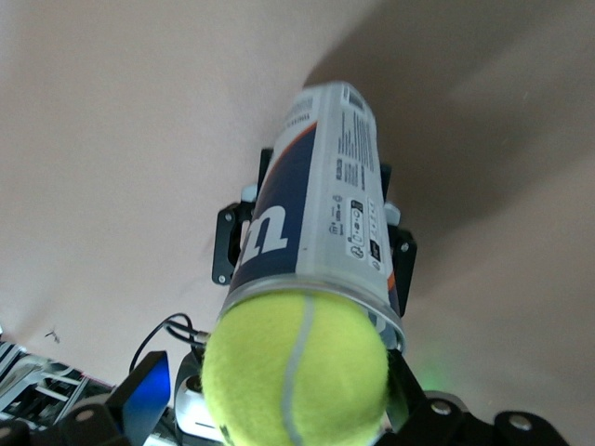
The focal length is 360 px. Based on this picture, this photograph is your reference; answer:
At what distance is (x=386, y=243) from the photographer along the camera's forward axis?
172 mm

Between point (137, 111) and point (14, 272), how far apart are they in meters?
0.56

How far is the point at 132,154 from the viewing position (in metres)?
0.38

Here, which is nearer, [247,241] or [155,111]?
[247,241]

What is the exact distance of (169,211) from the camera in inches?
17.08

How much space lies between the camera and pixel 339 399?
11.3 cm

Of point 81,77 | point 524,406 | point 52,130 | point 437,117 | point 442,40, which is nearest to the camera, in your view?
point 442,40

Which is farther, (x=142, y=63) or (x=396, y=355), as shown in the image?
(x=142, y=63)

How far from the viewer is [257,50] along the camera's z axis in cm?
27.3

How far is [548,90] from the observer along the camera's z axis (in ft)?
0.81

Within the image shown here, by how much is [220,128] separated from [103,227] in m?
0.27

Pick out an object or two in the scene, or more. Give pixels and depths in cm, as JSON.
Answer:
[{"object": "upright tennis ball can", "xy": [316, 214], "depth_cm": 16.1}]

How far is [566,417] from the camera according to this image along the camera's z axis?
0.57 meters

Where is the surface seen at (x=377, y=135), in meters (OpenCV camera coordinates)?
(0.065, -0.074, 0.299)

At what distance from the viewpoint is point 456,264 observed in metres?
0.39

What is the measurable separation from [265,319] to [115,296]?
61.9 centimetres

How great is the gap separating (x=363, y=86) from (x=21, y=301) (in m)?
0.89

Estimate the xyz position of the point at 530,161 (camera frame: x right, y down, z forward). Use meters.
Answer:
(0.184, -0.050, 0.284)
